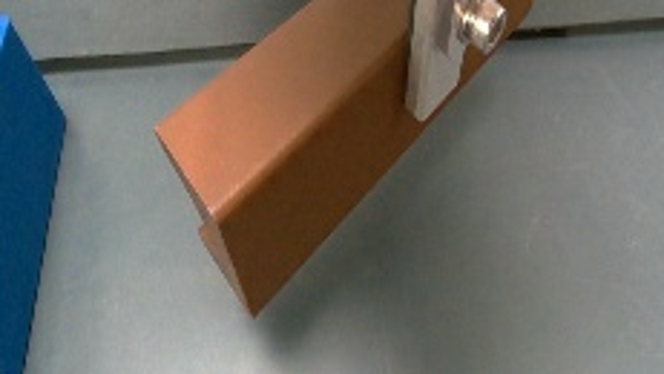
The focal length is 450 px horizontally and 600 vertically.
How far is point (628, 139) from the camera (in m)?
0.231
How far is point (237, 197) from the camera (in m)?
0.112
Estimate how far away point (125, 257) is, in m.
0.191
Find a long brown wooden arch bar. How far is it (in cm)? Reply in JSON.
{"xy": [271, 153], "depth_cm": 11.8}
